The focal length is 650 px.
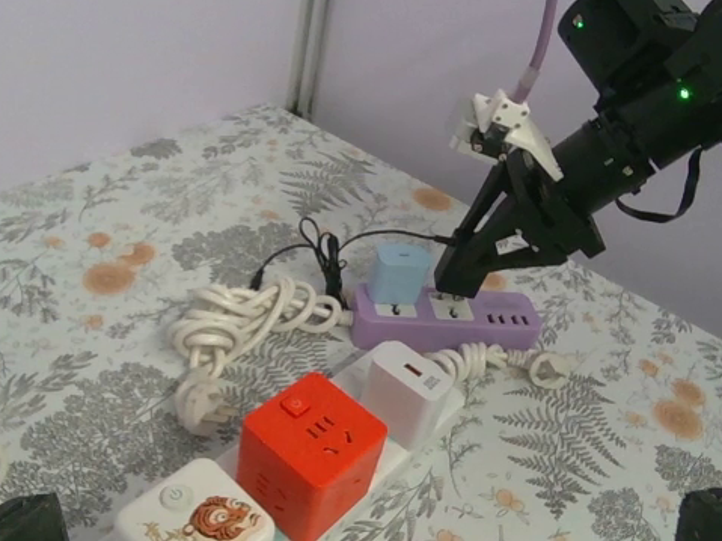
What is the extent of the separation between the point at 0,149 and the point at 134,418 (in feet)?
0.998

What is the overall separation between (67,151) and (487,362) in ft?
1.471

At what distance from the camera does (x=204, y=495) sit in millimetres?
304

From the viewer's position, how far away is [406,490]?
0.434 m

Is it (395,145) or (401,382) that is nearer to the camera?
(401,382)

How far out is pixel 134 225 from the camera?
599mm

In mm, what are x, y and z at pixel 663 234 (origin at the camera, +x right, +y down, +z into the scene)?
(322, -38, 697)

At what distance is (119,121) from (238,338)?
31.7cm

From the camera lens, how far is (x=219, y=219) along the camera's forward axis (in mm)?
633

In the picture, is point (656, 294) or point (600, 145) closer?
point (600, 145)

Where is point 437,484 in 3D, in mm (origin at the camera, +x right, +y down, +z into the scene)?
(52, 146, 441)

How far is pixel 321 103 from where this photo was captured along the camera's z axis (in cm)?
88.6

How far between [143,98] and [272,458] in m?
0.481

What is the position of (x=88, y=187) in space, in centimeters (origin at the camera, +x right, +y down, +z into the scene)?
(-26.6, -8.0, 63.2)

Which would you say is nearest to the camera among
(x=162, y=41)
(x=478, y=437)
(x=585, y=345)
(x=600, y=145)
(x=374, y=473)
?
(x=374, y=473)

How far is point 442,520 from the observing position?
41.9cm

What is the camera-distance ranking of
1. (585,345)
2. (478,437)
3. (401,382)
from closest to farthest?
(401,382) → (478,437) → (585,345)

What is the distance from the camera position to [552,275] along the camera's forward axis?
67.0 cm

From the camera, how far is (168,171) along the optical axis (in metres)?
0.683

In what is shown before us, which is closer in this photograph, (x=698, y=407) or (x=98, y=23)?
(x=698, y=407)

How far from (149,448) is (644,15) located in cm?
42.5

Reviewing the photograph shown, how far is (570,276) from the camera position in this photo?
0.674 m

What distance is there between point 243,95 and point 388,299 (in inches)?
15.96
